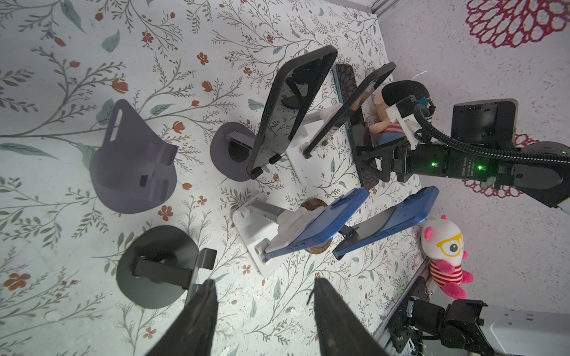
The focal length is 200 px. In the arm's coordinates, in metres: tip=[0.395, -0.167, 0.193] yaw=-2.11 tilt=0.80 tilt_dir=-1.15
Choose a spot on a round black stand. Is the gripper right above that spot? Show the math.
Round black stand: pixel (165, 245)
Spot straight below the gripper: (190, 241)
Error right in the picture ≈ -0.029 m
Error up in the picture ≈ -0.001 m
Picture right, in the arm's axes = (cos(yaw), sin(yaw)) = (cos(-2.11), sin(-2.11)) = (-0.513, -0.858)
Picture up, in the arm's axes = (-sin(yaw), cos(yaw)) = (0.858, -0.513)
Move = error right × picture right + error up × picture up = -0.029 × (-0.513, -0.858) + (-0.001) × (0.858, -0.513) = (0.014, 0.025) m
Goal = tip + move = (0.395, -0.167) + (0.014, 0.025) = (0.409, -0.142) m
Distance to move = √(0.014² + 0.025²) = 0.029 m
Lined up (within 0.02 m)? 0.029 ≥ 0.02, so no
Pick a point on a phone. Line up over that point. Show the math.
Phone: pixel (303, 72)
Spot straight below the gripper: (190, 241)
Error right in the picture ≈ 0.045 m
Error up in the picture ≈ 0.134 m
Picture right, in the arm's axes = (cos(yaw), sin(yaw)) = (cos(-2.11), sin(-2.11)) = (-0.513, -0.858)
Picture up, in the arm's axes = (-sin(yaw), cos(yaw)) = (0.858, -0.513)
Move = error right × picture right + error up × picture up = 0.045 × (-0.513, -0.858) + 0.134 × (0.858, -0.513) = (0.092, -0.107) m
Goal = tip + move = (0.395, -0.167) + (0.092, -0.107) = (0.487, -0.274) m
Distance to move = √(0.092² + (-0.107)²) = 0.141 m
Lined up before moving (within 0.02 m)? 0.141 ≥ 0.02, so no
